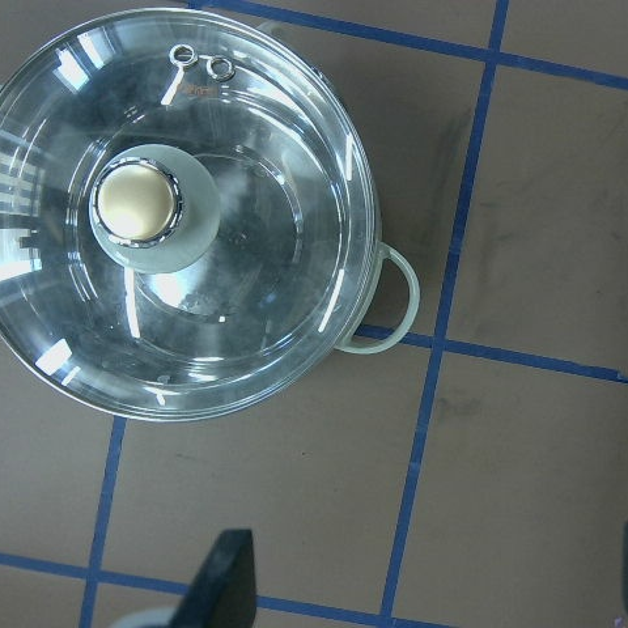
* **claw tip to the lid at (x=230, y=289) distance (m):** 0.317
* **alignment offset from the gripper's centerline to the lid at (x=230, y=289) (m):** left: 0.128 and up: 0.050
